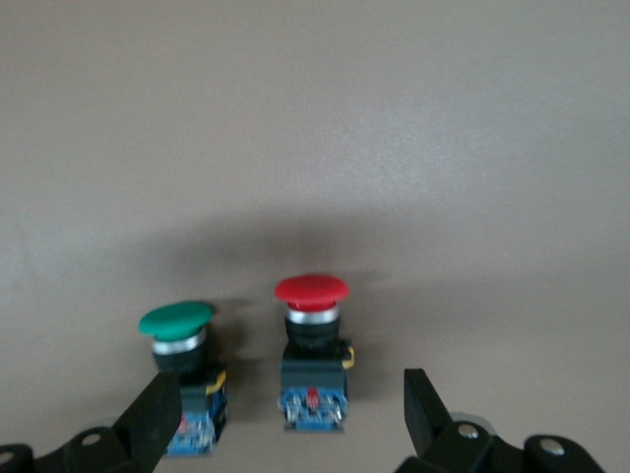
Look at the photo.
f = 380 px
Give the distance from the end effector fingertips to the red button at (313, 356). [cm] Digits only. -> 3.8
